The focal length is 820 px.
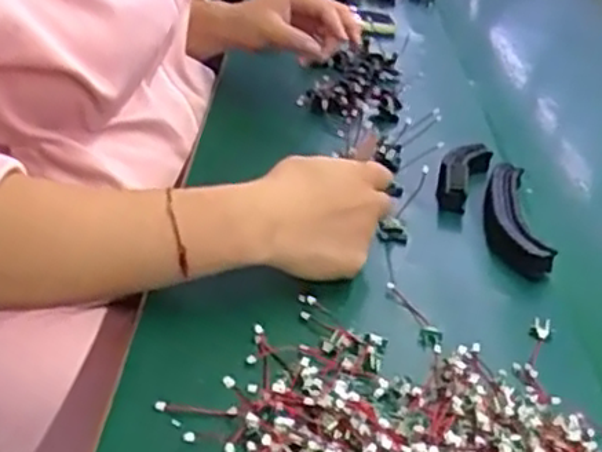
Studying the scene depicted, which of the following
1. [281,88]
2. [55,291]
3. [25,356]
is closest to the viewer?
[55,291]

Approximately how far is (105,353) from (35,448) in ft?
0.31

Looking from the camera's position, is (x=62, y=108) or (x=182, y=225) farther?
(x=62, y=108)

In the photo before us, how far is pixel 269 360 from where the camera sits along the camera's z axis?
0.50 metres

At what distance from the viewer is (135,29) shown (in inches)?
26.42

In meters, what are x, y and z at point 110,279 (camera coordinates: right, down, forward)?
(-0.117, 0.033, 0.501)

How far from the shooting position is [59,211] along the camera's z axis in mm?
491

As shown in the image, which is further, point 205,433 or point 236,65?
point 236,65

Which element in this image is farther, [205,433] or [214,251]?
[214,251]

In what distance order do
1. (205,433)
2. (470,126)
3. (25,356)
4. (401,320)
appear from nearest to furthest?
(205,433) < (401,320) < (25,356) < (470,126)

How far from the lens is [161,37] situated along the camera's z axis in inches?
28.23

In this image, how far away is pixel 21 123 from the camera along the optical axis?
0.64 metres

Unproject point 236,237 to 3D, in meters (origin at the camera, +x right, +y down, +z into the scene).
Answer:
(-0.041, 0.007, 0.521)

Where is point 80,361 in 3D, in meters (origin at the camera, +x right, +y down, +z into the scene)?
(-0.190, 0.117, 0.699)

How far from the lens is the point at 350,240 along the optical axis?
57.5cm

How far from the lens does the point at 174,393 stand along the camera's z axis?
18.20 inches

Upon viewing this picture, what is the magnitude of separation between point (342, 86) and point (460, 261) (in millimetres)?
312

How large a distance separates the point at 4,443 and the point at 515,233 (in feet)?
1.47

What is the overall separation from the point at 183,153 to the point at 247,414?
365mm

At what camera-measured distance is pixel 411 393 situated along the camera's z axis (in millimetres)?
479

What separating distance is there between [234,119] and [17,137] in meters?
0.29

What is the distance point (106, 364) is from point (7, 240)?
0.766 feet

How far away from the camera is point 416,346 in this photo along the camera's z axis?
0.54 m
